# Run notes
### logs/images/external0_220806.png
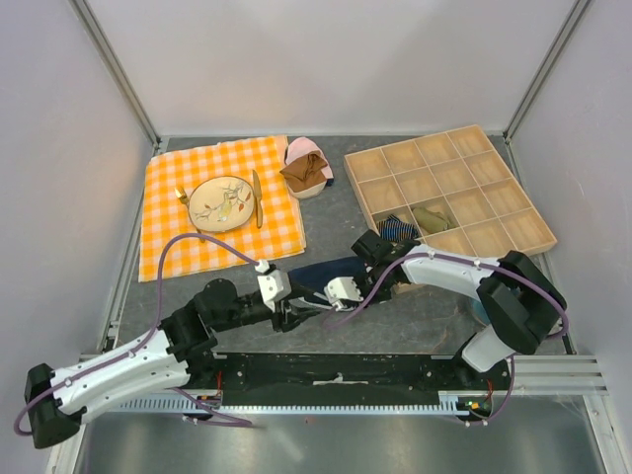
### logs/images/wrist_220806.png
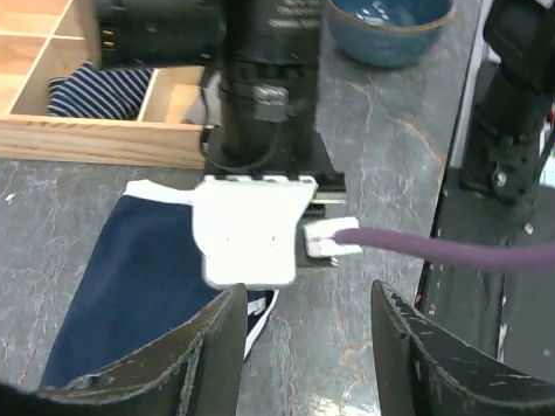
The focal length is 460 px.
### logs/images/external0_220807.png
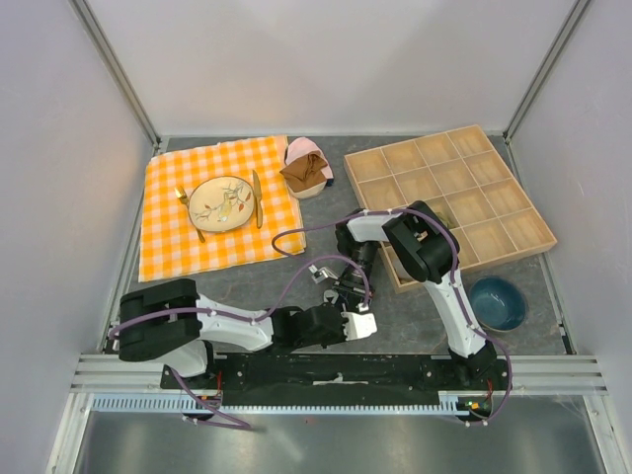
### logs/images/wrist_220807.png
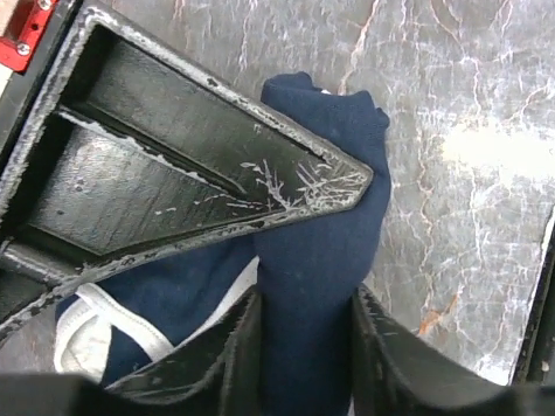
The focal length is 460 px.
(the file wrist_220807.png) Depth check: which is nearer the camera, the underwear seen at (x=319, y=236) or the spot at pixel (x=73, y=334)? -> The underwear seen at (x=319, y=236).
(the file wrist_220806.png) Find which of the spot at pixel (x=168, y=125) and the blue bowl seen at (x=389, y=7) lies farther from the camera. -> The blue bowl seen at (x=389, y=7).
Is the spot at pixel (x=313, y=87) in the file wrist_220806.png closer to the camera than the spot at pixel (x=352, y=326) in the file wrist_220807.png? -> Nope.
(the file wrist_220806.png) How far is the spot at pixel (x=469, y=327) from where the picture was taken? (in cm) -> Roughly 33.3 centimeters.
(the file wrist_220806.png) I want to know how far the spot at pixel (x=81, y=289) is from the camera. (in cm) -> Roughly 35.0 centimeters.
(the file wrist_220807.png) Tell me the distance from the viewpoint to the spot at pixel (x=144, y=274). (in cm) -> Roughly 16.9 centimeters.
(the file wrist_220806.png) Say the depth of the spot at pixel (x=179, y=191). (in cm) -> Roughly 38.7 centimeters.
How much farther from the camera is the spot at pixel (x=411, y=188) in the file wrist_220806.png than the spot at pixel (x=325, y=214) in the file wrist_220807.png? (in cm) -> 28.4 centimeters.
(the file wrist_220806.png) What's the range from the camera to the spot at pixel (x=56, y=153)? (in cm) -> Roughly 42.5 centimeters.
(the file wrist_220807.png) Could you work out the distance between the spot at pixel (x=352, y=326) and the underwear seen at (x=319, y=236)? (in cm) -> Roughly 2.9 centimeters.
